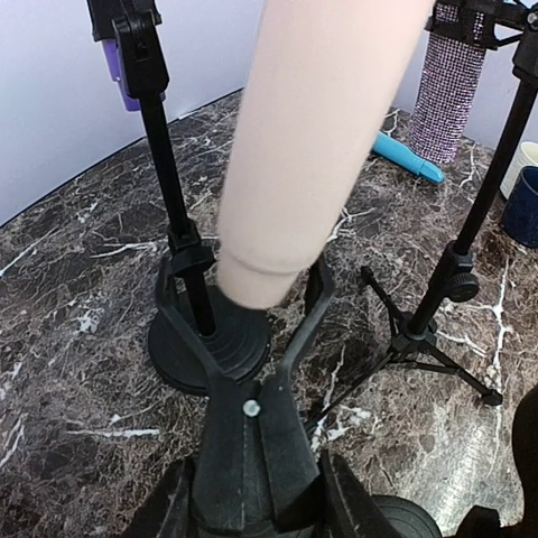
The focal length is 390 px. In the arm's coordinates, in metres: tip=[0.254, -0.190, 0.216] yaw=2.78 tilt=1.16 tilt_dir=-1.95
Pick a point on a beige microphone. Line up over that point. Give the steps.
Beige microphone: pixel (331, 58)
Where the gripper would land: (257, 474)
Gap right in the picture: about 0.014 m
Gap up in the picture: about 0.054 m
Picture right, in the arm's axes = (cos(yaw), sin(yaw)) = (cos(2.78), sin(2.78)) = (-0.935, 0.354)
Picture up, in the arm's axes = (-sin(yaw), cos(yaw)) = (-0.354, -0.935)
Move = gap right * picture right + gap up * picture up = 0.014 * (-0.935, 0.354) + 0.054 * (-0.354, -0.935) = (-0.032, -0.046) m
New position = tip + move = (0.254, -0.190) + (-0.032, -0.046) = (0.222, -0.236) m
Length of the move = sqrt((-0.032)^2 + (-0.046)^2) = 0.056 m
Lined up to begin with (within 0.02 m)? 0.056 >= 0.02, so no
